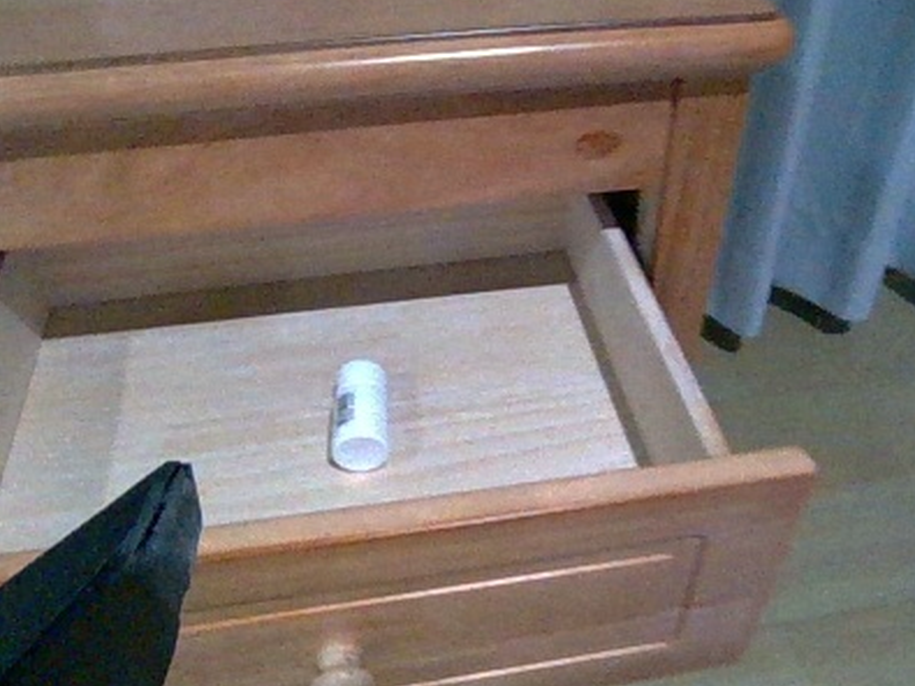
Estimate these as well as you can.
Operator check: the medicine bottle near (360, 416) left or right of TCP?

left

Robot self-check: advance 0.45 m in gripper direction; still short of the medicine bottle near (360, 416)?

no

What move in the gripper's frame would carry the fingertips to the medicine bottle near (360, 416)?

left 0.067 m, then down 0.207 m, then forward 0.296 m

